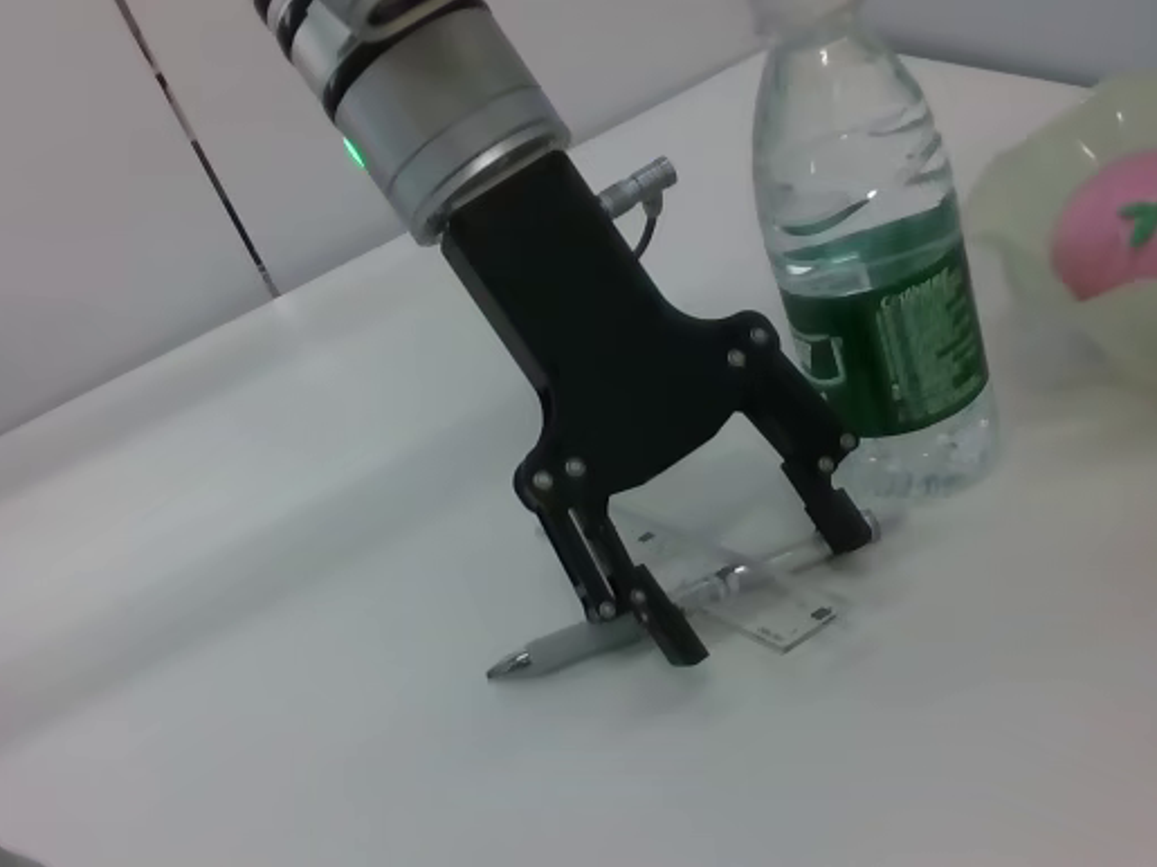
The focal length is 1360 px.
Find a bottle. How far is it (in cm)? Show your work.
Location: (872, 261)
Opposite edges: (768, 266), (961, 231)
Apparent size = sqrt((961 - 768)^2 + (266 - 231)^2) = 196 px
True size ≈ 5.8 cm
Depth = focal length * true size / apparent size = 1360 * 5.8 / 196 = 40.2 cm
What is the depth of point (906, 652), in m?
0.405
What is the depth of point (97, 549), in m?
0.647
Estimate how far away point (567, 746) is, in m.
0.422
